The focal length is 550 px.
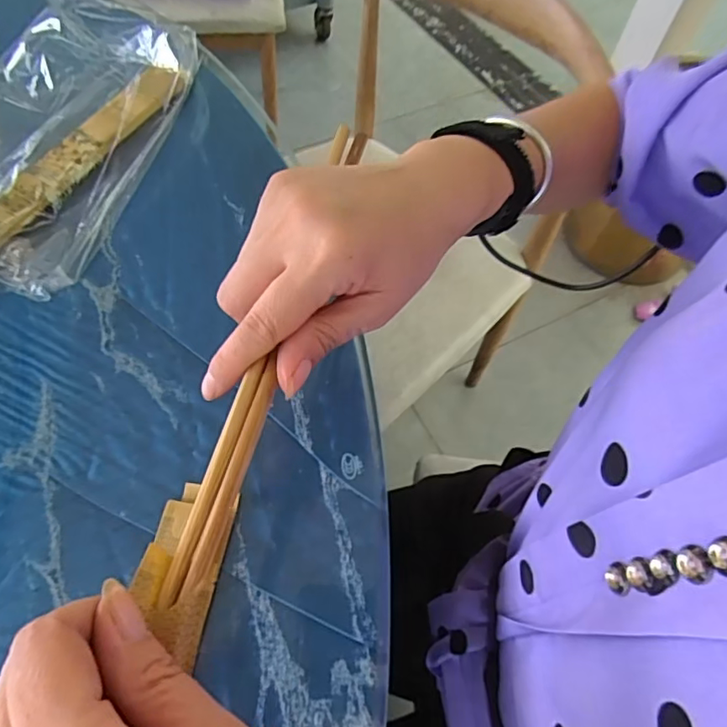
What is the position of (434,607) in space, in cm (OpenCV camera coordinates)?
(5.0, 17.6, 41.8)

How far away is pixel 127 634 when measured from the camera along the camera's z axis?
0.537ft

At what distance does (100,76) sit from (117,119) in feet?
0.241

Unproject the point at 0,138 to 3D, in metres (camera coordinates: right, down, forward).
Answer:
(-0.297, -0.184, 0.421)

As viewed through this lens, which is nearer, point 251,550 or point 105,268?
point 251,550

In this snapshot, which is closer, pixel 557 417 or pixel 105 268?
pixel 105 268

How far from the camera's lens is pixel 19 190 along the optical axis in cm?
37.9

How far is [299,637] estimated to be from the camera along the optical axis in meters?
0.276

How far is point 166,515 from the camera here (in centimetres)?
28.8

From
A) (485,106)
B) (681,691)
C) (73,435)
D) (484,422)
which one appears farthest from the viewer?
(485,106)

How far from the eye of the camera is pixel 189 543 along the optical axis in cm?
19.0

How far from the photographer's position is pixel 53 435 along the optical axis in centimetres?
31.2

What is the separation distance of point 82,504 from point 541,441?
97.8 centimetres

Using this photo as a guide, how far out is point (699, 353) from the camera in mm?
208

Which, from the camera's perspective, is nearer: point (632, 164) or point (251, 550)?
point (251, 550)

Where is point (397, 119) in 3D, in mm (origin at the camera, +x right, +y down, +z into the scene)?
(95, -711, 1556)

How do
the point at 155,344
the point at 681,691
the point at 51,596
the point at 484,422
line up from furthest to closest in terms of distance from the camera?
the point at 484,422 > the point at 155,344 > the point at 51,596 > the point at 681,691

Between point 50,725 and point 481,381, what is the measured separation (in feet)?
3.579

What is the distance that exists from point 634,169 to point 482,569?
0.920ft

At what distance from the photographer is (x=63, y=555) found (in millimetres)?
283

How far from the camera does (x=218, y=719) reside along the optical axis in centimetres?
15.8

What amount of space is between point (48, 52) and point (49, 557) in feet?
1.323

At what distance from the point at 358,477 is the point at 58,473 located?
6.60 inches
